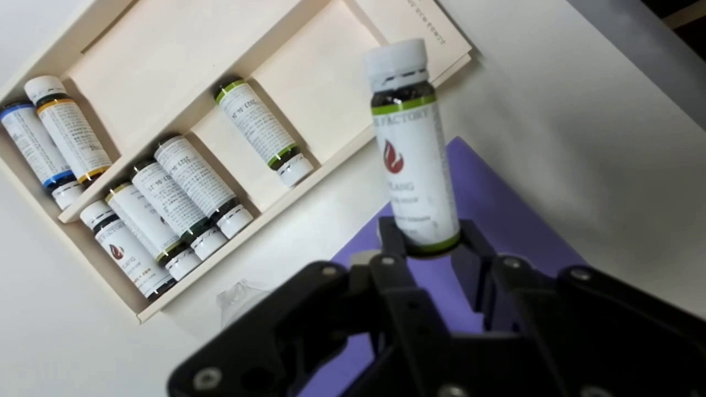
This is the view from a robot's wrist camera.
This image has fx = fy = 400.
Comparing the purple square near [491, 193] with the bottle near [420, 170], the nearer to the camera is the bottle.
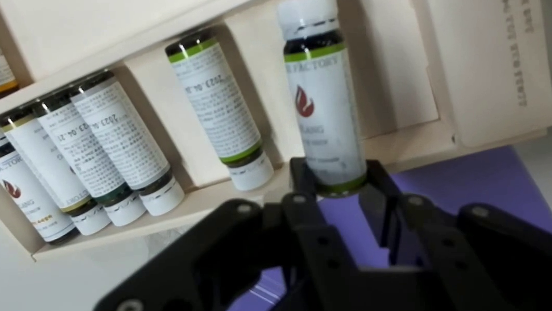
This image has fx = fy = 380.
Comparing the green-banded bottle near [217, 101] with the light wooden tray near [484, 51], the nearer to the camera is the light wooden tray.
